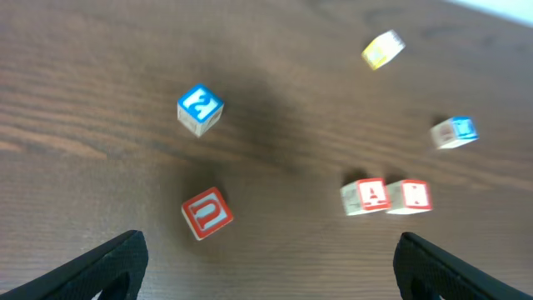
Once the picture is given a quarter turn to the left, is the red-faced cube at (x=408, y=191) positioned higher or lower than the block at (x=206, y=212)?
Higher.
Does the red-faced cube at (x=408, y=191) lie within pixel columns 0 to width / 2?
No.
